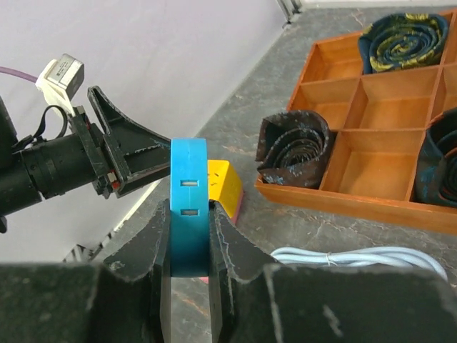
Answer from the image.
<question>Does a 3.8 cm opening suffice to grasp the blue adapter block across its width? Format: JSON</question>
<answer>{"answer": true}</answer>
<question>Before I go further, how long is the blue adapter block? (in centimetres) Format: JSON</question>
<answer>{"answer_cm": 6.0}</answer>
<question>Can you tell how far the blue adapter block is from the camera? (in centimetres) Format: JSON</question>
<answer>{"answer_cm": 13.3}</answer>
